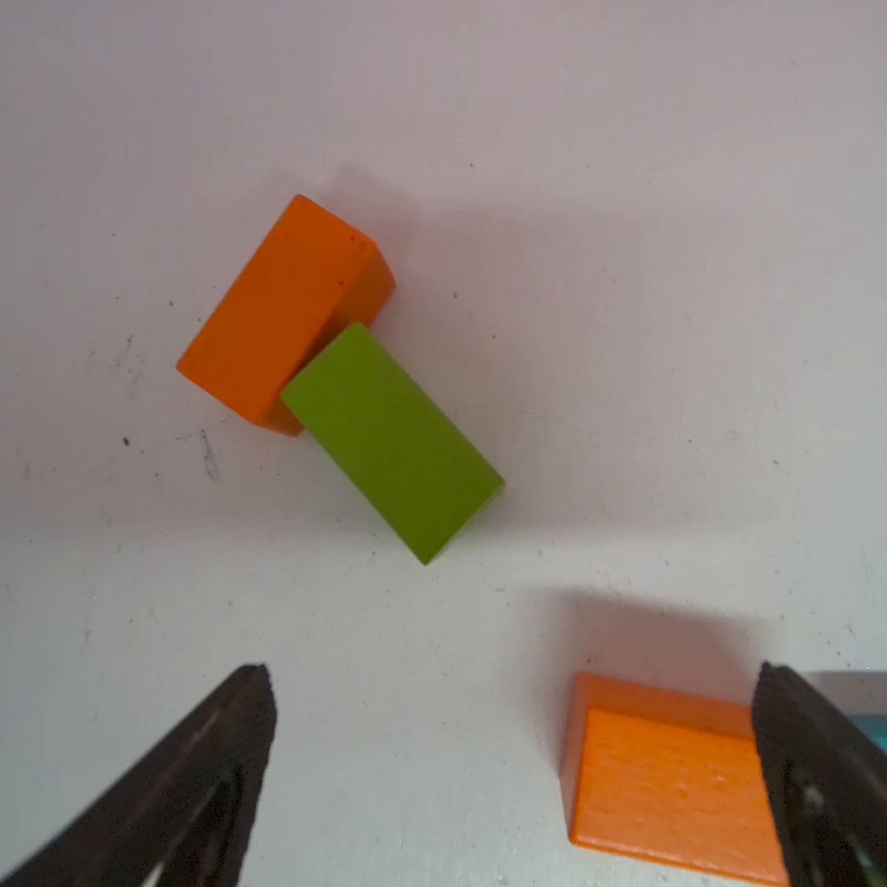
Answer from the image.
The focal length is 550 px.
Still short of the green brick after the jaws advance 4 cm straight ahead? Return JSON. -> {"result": true}
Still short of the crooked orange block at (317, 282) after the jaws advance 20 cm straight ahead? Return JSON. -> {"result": false}
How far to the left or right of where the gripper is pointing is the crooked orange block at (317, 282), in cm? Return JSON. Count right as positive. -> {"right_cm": -5.5}
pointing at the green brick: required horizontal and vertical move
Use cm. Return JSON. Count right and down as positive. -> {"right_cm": -2.3, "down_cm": -0.3}
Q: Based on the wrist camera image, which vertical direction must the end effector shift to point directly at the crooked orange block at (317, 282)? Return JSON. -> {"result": "up"}
